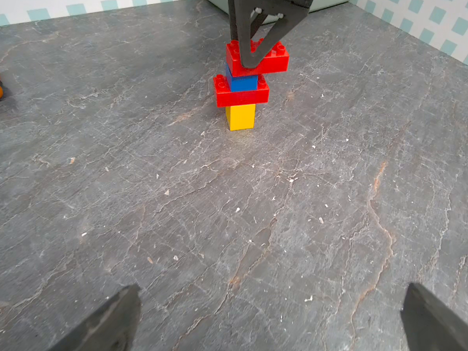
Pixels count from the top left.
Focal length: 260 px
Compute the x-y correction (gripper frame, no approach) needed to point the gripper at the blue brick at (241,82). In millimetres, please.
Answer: left 32 mm, then up 20 mm
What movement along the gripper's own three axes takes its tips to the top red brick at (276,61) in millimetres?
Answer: right 8 mm, then up 42 mm, then forward 240 mm
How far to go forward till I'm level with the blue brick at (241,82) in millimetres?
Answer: 240 mm
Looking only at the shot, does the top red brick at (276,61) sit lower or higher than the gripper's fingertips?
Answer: higher
